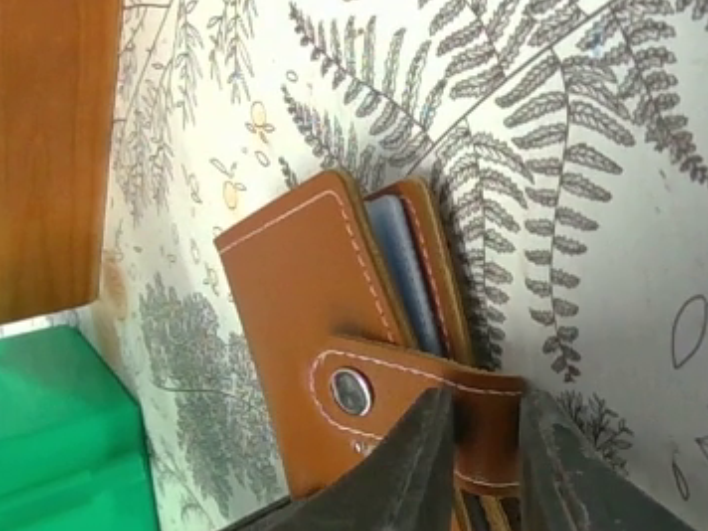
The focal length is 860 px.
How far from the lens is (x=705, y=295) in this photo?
0.370 feet

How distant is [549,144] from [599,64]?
17 mm

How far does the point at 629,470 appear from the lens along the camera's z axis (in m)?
0.133

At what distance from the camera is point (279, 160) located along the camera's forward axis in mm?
218

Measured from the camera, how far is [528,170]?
0.139 metres

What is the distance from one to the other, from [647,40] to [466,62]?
0.040 meters

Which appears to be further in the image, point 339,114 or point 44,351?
point 44,351

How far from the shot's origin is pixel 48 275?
0.379 meters

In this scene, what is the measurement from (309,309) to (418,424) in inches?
2.50

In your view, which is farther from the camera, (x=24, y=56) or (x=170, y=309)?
(x=170, y=309)

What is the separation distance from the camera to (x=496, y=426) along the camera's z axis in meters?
0.147

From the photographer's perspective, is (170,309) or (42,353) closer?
(170,309)

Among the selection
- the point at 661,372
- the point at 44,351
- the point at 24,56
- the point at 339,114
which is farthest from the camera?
the point at 44,351

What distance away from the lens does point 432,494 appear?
0.377ft

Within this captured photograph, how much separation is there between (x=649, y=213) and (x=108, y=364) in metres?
0.343

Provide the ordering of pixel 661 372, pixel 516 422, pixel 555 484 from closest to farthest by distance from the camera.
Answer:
1. pixel 555 484
2. pixel 661 372
3. pixel 516 422

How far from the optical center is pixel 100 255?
38.4cm

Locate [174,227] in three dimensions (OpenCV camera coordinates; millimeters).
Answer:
(-57, -12, 296)

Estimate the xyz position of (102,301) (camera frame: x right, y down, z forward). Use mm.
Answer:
(-109, 16, 401)

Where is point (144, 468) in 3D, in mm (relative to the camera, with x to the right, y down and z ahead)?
(-90, 89, 391)

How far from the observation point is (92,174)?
1.128 feet

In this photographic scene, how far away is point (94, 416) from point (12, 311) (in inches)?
2.21

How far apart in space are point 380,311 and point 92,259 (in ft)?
0.823
